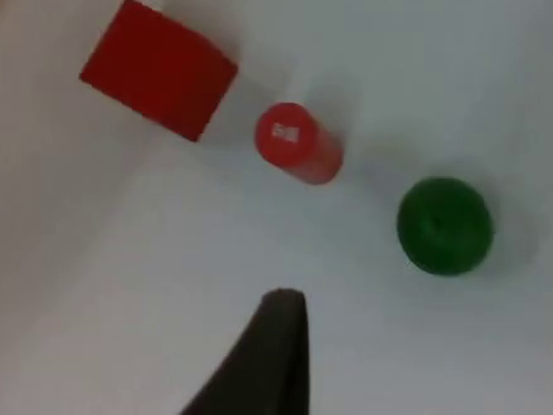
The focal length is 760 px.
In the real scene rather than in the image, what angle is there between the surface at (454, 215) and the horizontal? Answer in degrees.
17
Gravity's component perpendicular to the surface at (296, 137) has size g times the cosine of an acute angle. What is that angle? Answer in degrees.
10
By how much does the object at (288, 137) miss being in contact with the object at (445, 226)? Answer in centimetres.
3.9
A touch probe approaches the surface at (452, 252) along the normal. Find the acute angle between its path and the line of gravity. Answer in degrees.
31
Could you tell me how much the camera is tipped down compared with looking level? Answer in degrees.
72
